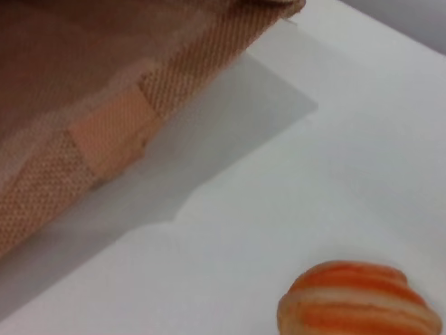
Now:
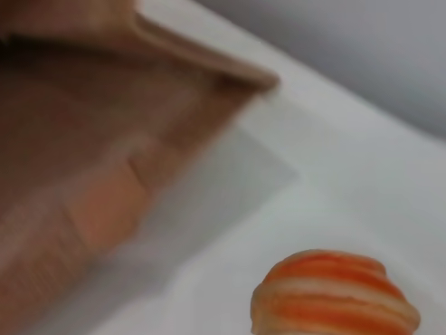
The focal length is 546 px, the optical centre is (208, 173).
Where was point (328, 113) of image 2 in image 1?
[350, 47]
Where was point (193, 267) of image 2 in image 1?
[200, 197]
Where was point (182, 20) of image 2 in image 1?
out of view
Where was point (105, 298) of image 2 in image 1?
[107, 224]
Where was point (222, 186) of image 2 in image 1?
[234, 118]
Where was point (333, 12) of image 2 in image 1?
out of view
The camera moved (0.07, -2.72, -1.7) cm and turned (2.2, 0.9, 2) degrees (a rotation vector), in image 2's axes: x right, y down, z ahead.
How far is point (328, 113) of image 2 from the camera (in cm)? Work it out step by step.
In image 1: (350, 47)
Lens distortion: small
With the camera's turn undone = (350, 47) rotated by (-2.2, -0.9, -2) degrees = (336, 65)
Disparity in y = 65 - 113 = -48 px
Pixels from centre = 65 - 173 = -108 px
Depth = (focal length · move down - pixels from centre · move ahead) / disparity = (546 · (-2.72) - (-108) · (-1.7)) / (-48) = (-1485.12 - 183.6) / (-48) = -1668.72 / (-48) = 34.8 cm
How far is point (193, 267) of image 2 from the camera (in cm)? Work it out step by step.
In image 1: (200, 197)
Lens distortion: small
With the camera's turn undone = (200, 197) rotated by (-2.2, -0.9, -2) degrees = (193, 218)
Disparity in y = 218 - 267 = -49 px
Pixels from centre = 218 - 173 = 45 px
Depth = (focal length · move down - pixels from centre · move ahead) / disparity = (546 · (-2.72) - 45 · (-1.7)) / (-49) = (-1485.12 - (-76.5)) / (-49) = -1408.62 / (-49) = 28.7 cm
